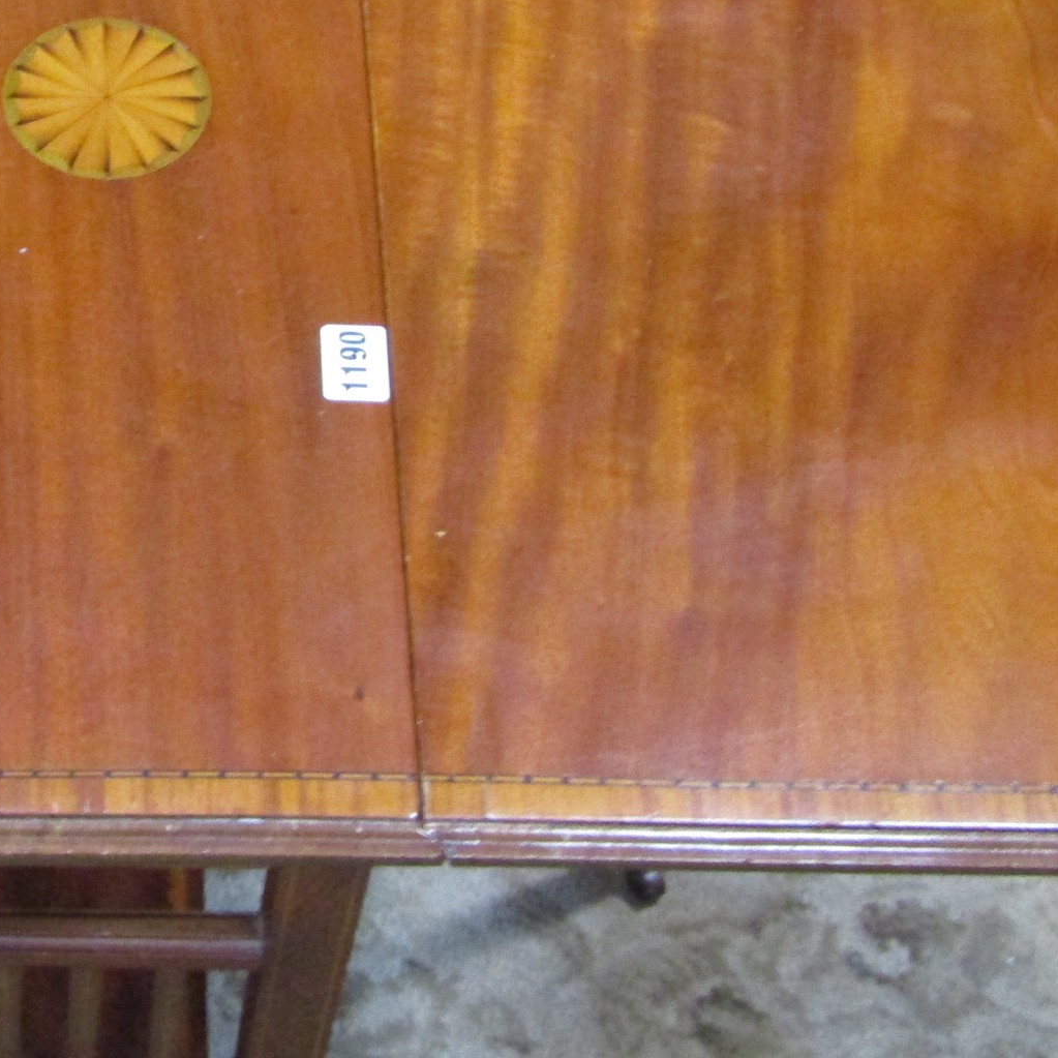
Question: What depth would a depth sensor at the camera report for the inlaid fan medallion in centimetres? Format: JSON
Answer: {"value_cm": 111.3}

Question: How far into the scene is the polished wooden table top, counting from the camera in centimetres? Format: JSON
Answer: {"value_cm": 104.8}

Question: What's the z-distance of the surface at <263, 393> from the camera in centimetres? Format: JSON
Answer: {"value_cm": 104.1}

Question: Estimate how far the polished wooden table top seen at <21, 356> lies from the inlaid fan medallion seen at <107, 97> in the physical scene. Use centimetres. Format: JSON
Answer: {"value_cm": 11.3}

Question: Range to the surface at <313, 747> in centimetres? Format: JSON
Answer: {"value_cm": 97.0}

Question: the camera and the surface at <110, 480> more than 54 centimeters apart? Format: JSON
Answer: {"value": true}

